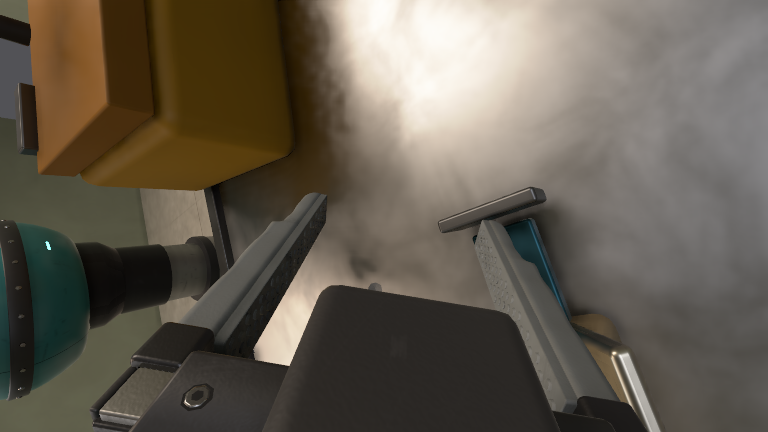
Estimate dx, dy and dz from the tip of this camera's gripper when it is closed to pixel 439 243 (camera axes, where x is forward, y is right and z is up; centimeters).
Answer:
(5.6, 3.0, -1.7)

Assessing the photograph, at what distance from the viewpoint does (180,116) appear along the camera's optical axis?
0.214 m

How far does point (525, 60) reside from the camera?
0.188 meters

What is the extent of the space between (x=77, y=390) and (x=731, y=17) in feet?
11.528

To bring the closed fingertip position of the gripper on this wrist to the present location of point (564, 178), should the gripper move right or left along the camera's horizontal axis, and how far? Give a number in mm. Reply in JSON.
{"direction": "right", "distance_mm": 92}

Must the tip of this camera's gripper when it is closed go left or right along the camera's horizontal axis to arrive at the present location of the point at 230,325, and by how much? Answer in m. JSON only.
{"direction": "left", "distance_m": 0.049}

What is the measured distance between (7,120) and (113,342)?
195.2cm

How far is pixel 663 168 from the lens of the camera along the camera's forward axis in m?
0.154

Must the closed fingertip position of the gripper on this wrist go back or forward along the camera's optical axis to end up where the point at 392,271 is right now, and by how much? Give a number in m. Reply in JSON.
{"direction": "forward", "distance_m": 0.081}

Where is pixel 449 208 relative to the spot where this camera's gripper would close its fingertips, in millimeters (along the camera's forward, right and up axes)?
(51, 36, 8)

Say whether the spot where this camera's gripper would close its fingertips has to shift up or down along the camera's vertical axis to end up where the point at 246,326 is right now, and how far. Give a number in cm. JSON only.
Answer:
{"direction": "down", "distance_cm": 2.8}

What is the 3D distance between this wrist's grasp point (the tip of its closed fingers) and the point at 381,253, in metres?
0.092

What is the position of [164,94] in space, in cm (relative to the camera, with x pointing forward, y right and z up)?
(21.0, -14.6, 8.1)

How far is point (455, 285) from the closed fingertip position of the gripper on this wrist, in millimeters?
79

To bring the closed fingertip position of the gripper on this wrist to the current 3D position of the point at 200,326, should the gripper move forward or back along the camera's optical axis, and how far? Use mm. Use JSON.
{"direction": "back", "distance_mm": 91}

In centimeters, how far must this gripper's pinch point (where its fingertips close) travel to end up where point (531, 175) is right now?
8.5

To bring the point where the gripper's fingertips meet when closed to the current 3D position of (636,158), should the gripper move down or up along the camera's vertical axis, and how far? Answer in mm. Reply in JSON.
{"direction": "up", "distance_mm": 32}

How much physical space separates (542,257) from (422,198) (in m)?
0.092

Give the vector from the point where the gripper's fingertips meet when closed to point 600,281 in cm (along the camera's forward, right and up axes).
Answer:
(0.1, 10.7, -3.3)

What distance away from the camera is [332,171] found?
28.4 cm
